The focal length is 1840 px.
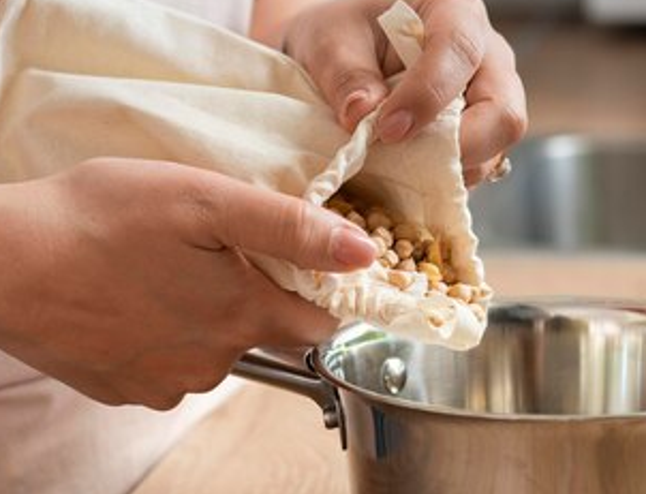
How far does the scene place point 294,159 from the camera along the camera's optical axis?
671 millimetres

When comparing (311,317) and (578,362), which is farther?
(578,362)

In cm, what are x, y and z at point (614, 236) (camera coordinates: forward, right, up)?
(157, 25, 1)

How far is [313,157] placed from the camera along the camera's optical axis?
678 mm

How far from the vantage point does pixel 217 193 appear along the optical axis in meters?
0.59

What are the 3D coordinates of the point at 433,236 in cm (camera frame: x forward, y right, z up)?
(66, 4, 0)

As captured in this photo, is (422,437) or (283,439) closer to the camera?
(422,437)

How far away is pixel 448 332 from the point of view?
608 mm

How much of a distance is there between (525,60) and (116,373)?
1278mm

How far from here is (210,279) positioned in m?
0.61

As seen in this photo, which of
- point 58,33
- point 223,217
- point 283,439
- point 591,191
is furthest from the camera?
point 591,191

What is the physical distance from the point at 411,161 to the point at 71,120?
0.42 ft

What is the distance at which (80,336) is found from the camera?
630 mm

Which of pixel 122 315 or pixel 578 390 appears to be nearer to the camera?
pixel 122 315

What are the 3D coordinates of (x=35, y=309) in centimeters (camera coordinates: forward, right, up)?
(62, -10, -2)

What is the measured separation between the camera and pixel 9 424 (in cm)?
78

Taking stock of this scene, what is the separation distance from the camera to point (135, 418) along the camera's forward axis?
2.68 ft

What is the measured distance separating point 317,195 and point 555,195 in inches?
36.4

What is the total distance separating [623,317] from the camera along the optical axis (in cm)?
74

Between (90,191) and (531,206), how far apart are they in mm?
950

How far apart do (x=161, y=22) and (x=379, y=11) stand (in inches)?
3.8

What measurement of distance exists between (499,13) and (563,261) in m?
1.03

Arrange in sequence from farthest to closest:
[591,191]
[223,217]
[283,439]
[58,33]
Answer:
[591,191] → [283,439] → [58,33] → [223,217]
